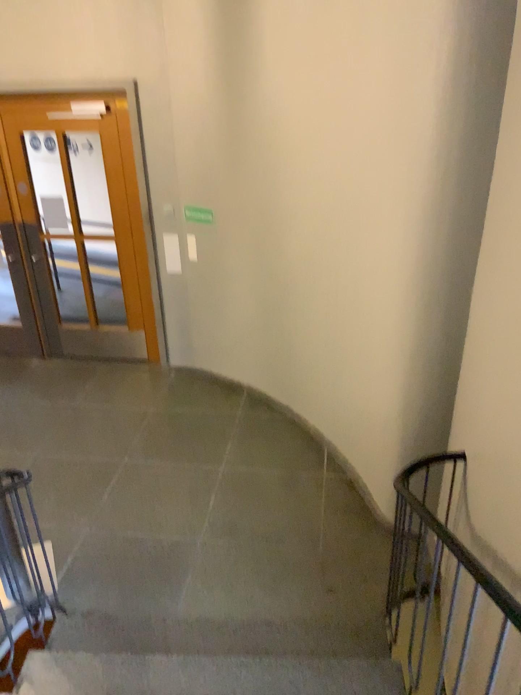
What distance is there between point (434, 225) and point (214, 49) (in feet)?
7.37

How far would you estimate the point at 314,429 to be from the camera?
4414 mm

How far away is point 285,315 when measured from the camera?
4320 millimetres

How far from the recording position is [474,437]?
2.55 meters

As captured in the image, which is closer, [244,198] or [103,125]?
[244,198]

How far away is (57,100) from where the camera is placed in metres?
4.53

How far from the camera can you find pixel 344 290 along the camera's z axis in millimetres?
3576

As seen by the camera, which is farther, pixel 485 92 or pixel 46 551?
pixel 46 551

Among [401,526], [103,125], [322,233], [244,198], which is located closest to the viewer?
[401,526]

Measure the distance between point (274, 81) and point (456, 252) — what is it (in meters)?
1.78

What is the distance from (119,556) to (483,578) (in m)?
2.24

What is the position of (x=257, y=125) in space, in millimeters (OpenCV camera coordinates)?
(-11, -1459, 3916)

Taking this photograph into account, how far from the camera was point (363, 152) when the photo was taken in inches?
121

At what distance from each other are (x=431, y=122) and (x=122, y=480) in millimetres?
2983

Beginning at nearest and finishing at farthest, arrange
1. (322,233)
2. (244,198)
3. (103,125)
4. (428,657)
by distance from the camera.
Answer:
(428,657)
(322,233)
(244,198)
(103,125)

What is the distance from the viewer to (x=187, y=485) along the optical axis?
156 inches

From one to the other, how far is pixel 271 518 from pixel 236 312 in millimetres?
1745

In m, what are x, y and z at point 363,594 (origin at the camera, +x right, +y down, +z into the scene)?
(0.57, 1.38, 3.13)

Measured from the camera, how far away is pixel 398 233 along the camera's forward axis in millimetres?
2912

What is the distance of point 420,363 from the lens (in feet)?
9.82

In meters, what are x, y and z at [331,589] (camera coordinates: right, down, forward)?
(0.39, 1.36, 3.16)

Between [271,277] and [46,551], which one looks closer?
[46,551]

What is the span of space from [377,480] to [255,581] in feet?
3.10
